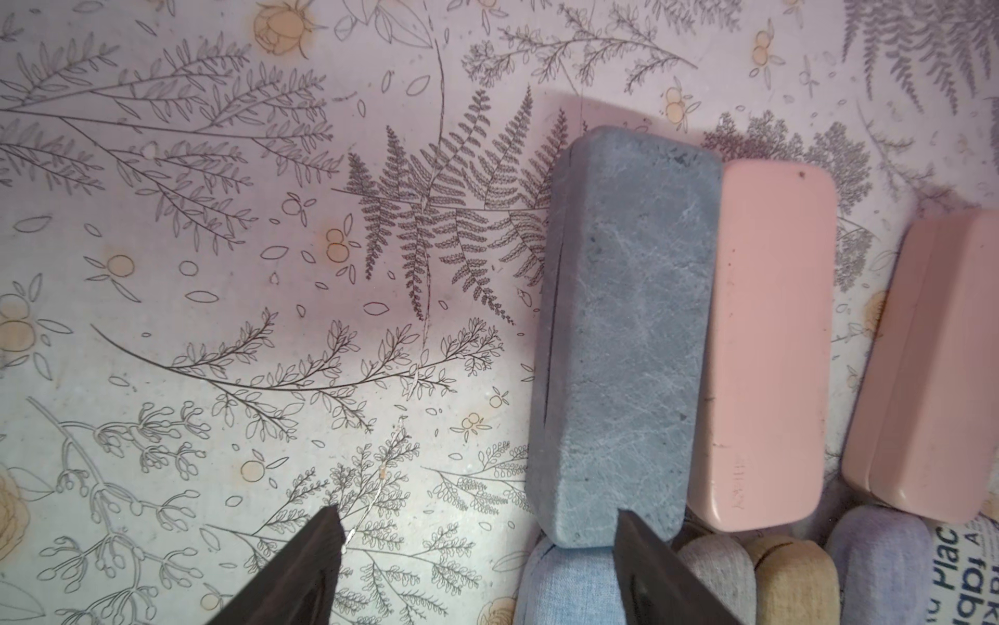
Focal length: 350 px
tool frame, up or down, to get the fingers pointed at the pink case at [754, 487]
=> Move the gripper down.
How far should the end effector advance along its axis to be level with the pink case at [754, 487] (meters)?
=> About 0.053m, forward only.
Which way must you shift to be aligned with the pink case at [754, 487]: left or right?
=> It's right for the pink case at [754, 487].
